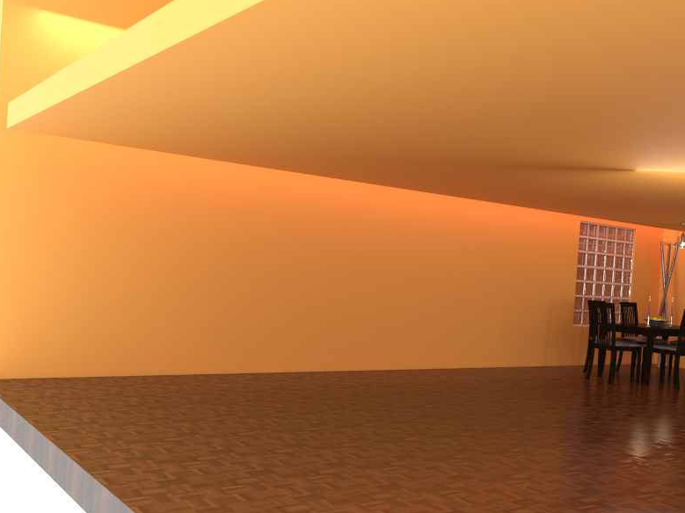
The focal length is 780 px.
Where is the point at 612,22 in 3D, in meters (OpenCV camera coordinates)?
(0.78, -0.67, 2.23)

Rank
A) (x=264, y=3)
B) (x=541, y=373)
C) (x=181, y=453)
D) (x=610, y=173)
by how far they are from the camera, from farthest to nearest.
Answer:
1. (x=541, y=373)
2. (x=610, y=173)
3. (x=181, y=453)
4. (x=264, y=3)

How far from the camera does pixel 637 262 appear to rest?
973 cm

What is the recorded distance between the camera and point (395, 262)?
757cm

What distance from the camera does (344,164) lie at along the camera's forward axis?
573 cm

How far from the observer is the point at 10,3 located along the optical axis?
562cm

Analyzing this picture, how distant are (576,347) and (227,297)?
15.0 feet

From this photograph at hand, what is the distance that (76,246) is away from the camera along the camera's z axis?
232 inches

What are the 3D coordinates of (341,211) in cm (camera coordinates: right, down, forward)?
(-1, -42, 721)

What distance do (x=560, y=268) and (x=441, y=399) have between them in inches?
141

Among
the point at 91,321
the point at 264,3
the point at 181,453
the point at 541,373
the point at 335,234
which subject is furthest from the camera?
the point at 541,373

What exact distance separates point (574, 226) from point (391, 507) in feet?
21.5

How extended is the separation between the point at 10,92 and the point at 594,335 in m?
5.73

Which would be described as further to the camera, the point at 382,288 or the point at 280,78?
the point at 382,288

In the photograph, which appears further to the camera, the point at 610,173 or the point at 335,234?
the point at 335,234

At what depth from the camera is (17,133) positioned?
5657mm

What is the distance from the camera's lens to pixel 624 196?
20.9 ft

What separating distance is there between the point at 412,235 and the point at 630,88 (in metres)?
4.79

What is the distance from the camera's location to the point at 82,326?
19.5 feet

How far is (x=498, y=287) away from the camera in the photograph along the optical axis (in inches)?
329

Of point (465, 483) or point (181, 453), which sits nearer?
point (465, 483)

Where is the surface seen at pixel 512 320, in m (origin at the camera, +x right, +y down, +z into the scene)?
(1.87, 0.70, 8.50)

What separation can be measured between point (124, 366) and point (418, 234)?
3.12 meters
